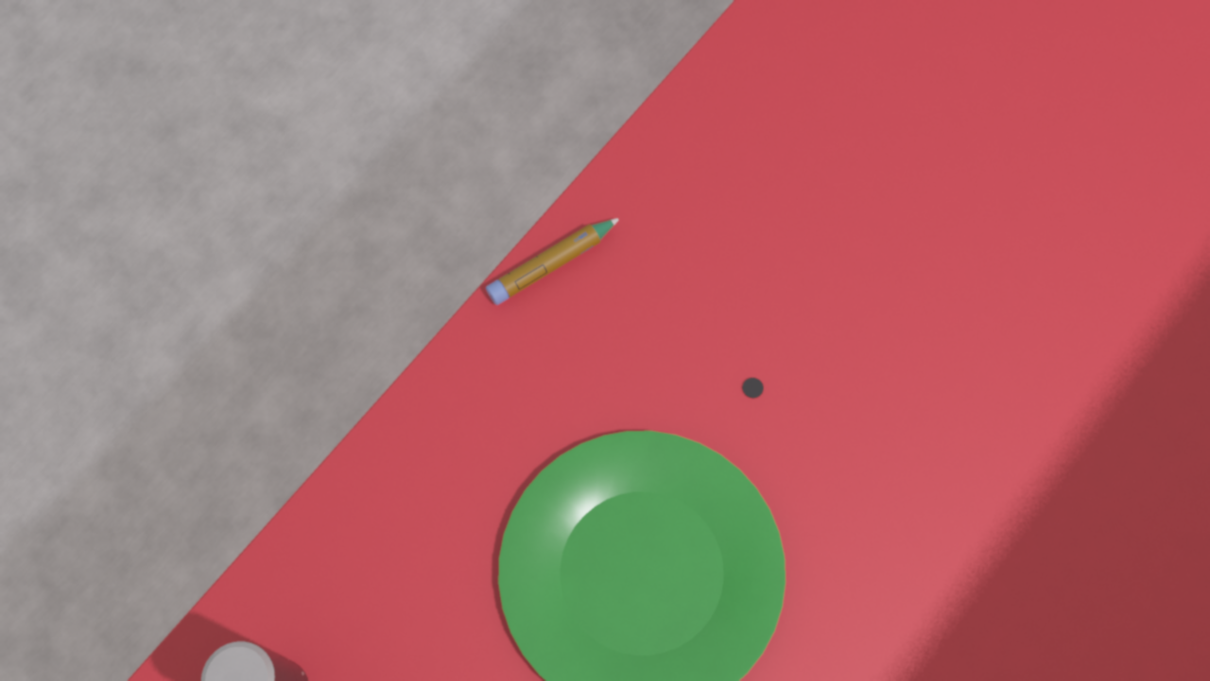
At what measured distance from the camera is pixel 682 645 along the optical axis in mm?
1176

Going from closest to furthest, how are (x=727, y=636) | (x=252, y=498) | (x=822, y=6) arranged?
(x=727, y=636) → (x=822, y=6) → (x=252, y=498)

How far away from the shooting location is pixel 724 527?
120.1 centimetres

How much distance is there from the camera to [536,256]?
49.92 inches

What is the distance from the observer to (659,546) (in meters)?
1.201

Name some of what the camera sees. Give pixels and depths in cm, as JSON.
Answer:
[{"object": "plate", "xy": [642, 564], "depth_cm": 119.6}, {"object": "marker", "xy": [548, 261], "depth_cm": 126.3}]

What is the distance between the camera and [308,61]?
6.884 ft

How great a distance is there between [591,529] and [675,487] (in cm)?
7.8

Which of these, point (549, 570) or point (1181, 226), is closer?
point (549, 570)

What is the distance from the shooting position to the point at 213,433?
193.1 centimetres

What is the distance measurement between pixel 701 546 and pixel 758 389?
145 millimetres

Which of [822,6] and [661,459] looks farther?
[822,6]

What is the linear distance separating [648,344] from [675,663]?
27.2cm

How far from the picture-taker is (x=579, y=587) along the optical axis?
1191 mm

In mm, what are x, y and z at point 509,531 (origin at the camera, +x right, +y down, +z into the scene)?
(-78, 157, 1196)

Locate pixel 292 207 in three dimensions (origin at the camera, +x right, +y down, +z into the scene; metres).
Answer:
(-0.437, -0.186, 2.029)

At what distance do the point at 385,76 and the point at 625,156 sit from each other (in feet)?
2.863

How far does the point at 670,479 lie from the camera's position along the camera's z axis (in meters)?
1.213
